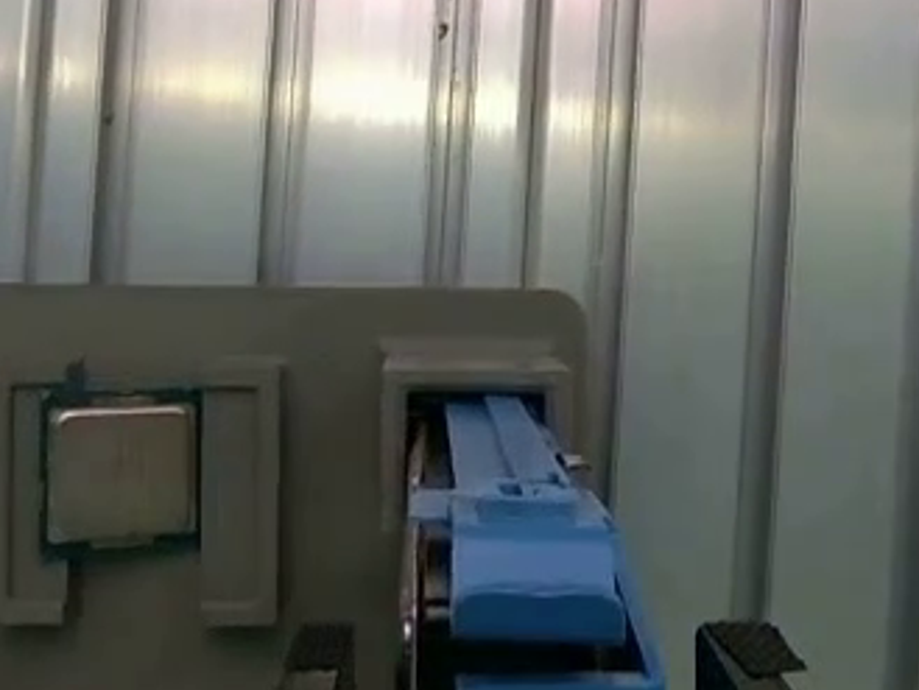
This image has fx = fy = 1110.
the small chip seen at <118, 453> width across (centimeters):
3
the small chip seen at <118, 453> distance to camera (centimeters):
25
